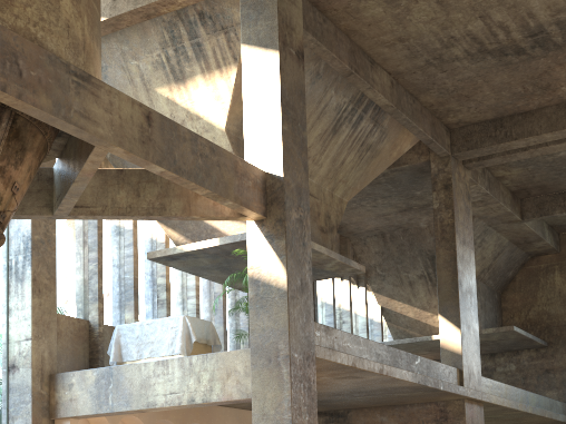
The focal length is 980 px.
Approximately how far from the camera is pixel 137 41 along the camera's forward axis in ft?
52.9

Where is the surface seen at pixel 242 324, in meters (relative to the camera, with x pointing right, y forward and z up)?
(-0.86, 20.71, -2.37)

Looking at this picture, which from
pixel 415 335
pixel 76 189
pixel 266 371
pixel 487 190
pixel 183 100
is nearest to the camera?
pixel 76 189

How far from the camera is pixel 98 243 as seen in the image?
16826 mm

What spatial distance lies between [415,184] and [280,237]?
9.28m

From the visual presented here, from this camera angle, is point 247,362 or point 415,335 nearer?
point 247,362

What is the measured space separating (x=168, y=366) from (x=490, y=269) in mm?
14892

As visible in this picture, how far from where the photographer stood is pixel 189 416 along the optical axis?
58.4 ft

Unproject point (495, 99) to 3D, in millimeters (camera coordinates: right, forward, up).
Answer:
(3997, 19248, 2059)

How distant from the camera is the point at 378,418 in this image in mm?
19680

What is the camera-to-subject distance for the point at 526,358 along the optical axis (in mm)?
27719

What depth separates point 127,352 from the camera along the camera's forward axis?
50.5ft

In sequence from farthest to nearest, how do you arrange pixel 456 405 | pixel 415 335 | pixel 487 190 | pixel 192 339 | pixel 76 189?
1. pixel 415 335
2. pixel 487 190
3. pixel 456 405
4. pixel 192 339
5. pixel 76 189

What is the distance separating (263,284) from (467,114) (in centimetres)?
818

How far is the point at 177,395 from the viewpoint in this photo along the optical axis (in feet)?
45.7

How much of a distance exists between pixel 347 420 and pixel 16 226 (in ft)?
26.6

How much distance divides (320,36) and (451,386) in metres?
6.74

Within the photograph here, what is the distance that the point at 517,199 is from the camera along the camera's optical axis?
2484 cm

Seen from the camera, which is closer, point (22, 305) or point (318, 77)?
point (22, 305)

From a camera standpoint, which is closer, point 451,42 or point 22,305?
point 22,305

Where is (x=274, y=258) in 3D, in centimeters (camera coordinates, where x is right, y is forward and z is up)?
(-11, 1321, -63)

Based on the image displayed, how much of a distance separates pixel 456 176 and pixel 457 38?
4231 mm

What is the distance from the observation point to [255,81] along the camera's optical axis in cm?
1407
